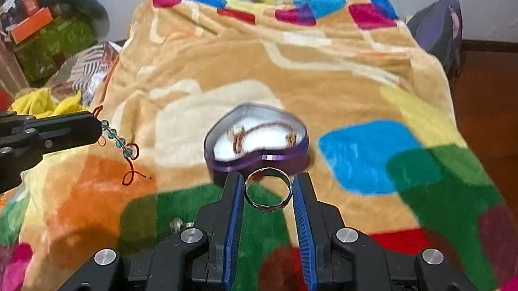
Prompt: In this image, is the purple heart-shaped tin narrower than 8 centimetres? (Y/N)
Response: N

